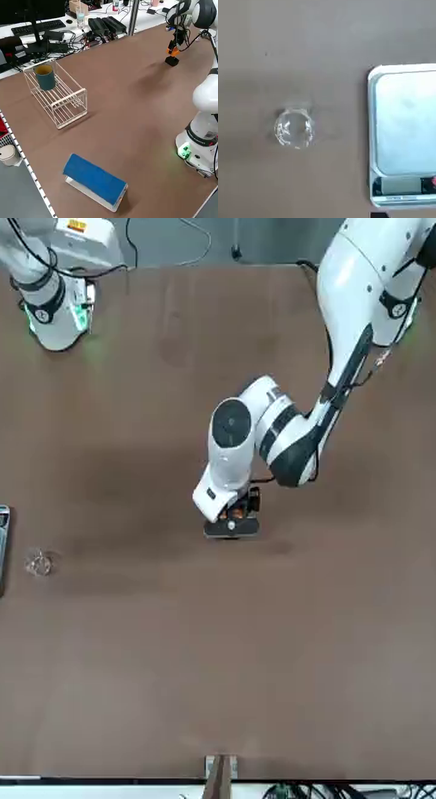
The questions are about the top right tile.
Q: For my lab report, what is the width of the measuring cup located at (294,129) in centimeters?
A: 5.7
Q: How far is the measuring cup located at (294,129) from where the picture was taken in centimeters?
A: 47.9
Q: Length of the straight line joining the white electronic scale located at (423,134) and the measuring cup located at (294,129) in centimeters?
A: 17.6
